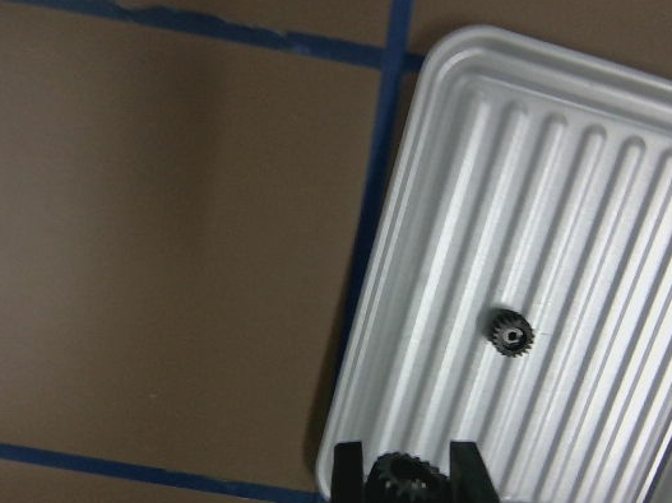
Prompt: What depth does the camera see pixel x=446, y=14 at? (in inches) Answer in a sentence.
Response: Along the camera's viewing axis, pixel x=446, y=14 is 10.9 inches out.

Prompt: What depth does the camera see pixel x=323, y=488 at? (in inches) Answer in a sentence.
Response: Along the camera's viewing axis, pixel x=323, y=488 is 12.9 inches out.

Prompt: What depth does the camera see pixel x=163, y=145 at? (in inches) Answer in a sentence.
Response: Along the camera's viewing axis, pixel x=163, y=145 is 11.7 inches out.

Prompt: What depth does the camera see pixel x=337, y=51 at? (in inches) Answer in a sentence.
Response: Along the camera's viewing axis, pixel x=337, y=51 is 11.1 inches out.

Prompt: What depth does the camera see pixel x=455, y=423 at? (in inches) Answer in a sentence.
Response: Along the camera's viewing axis, pixel x=455, y=423 is 12.6 inches out.

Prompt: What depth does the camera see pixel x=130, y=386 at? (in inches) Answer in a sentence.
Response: Along the camera's viewing axis, pixel x=130, y=386 is 12.9 inches out.

